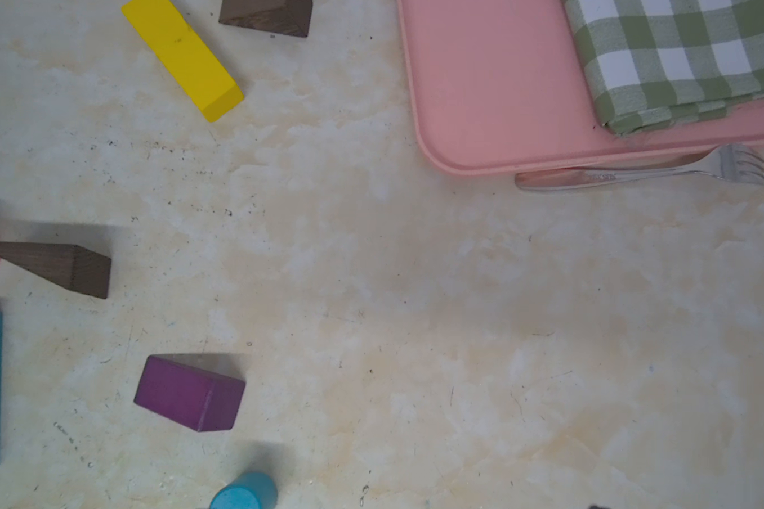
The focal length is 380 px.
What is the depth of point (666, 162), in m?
0.281
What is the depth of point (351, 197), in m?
0.263
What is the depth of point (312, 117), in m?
0.269
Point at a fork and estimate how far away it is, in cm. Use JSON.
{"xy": [649, 173], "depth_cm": 27.1}
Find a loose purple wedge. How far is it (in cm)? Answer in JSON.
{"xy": [190, 392], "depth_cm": 22.2}
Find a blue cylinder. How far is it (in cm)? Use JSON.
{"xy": [244, 508], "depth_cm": 20.6}
